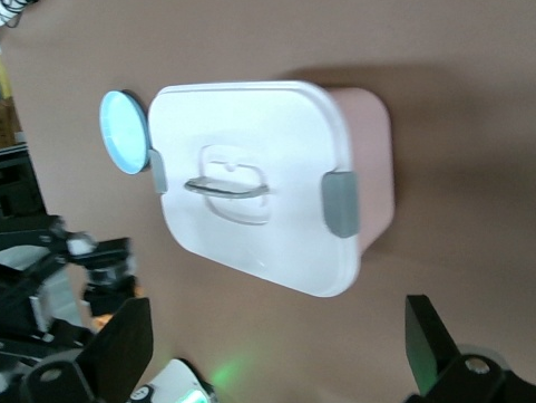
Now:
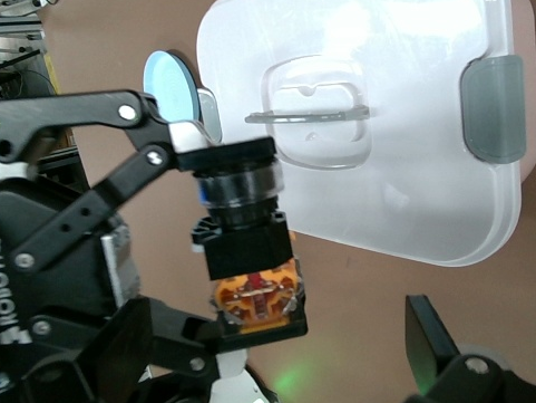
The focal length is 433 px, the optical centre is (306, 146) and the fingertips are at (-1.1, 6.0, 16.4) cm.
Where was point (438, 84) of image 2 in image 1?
[308, 183]
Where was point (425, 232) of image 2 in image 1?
[302, 274]
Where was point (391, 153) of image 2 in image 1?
[282, 220]
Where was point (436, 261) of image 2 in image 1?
[311, 293]
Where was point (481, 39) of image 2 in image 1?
[332, 161]
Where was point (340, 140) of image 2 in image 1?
[251, 205]
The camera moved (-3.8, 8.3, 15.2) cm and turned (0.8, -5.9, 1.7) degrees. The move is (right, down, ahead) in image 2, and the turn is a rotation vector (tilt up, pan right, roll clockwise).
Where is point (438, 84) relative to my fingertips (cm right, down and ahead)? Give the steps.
In image 1: (308, 183)
Lens distortion: small
Corrected for the turn = (308, 183) rotated by (-0.8, 5.9, -1.7) degrees = (354, 189)
Parallax in y = 189 - 84 = 105 px
Pixels from centre = 189 - 146 = 43 px
Depth = (focal length × move down - pixels from centre × move ahead) / parallax = (433 × 8.3 - 43 × 15.2) / 105 = (3593.9 - 653.6) / 105 = 2940.3 / 105 = 28.0 cm
Right of the camera = (x - centre x) × depth / focal length = (438 - 306) × 28.0 / 433 = 8.5 cm
Down from the camera = (y - centre y) × depth / focal length = (84 - 146) × 28.0 / 433 = -4.0 cm
Offset = (right, down, depth) - fingertips = (8.5, -4.0, 28.0) - (-1.1, 6.0, 16.4) = (9.6, -10.0, 11.6) cm
Between the fingers? no
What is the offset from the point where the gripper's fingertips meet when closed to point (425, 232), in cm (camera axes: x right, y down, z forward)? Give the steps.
In image 1: (302, 274)
Lens distortion: small
Corrected for the turn = (302, 274) rotated by (-0.8, 5.9, -1.7) degrees = (351, 281)
Parallax in x = 351 - 425 = -74 px
Pixels from centre = 351 - 306 = 45 px
Depth = (focal length × move right - pixels from centre × move ahead) / parallax = (433 × (-3.8) - 45 × 15.2) / (-74) = (-1645.4 - 684) / (-74) = -2329.4 / (-74) = 31.5 cm
Right of the camera = (x - centre x) × depth / focal length = (425 - 306) × 31.5 / 433 = 8.7 cm
Down from the camera = (y - centre y) × depth / focal length = (232 - 146) × 31.5 / 433 = 6.3 cm
Offset = (right, down, depth) - fingertips = (8.7, 6.3, 31.5) - (-1.1, 6.0, 16.4) = (9.8, 0.3, 15.1) cm
Between the fingers? no
